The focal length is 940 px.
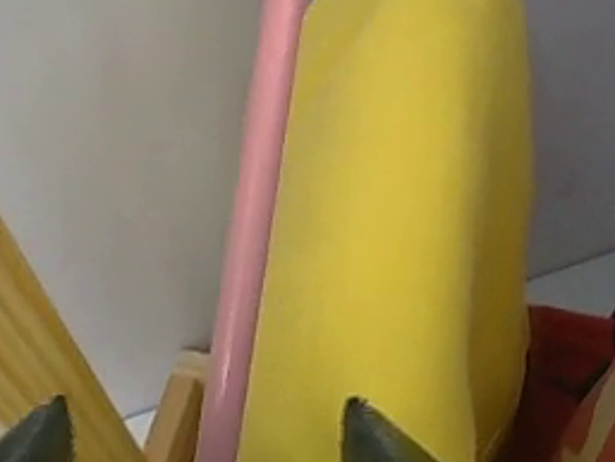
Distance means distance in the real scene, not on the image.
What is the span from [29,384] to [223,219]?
183 millimetres

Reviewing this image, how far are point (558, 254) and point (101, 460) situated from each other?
338 mm

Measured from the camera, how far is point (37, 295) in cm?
30.1

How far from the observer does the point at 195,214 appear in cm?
45.7

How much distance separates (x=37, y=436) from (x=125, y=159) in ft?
0.982

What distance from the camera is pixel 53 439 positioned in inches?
4.96

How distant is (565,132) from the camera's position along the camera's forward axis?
0.505m

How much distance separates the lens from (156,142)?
412 mm

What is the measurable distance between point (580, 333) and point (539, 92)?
15.9cm

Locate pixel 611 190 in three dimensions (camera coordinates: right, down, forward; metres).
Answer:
(0.173, -0.022, 0.559)

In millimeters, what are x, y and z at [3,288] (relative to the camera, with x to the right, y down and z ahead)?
(-93, 18, 279)

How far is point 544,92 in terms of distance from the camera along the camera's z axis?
1.557 feet

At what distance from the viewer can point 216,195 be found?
453 millimetres

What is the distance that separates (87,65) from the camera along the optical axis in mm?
369

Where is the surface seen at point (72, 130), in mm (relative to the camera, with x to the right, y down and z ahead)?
(-99, -42, 390)

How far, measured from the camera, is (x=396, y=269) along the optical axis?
179 mm
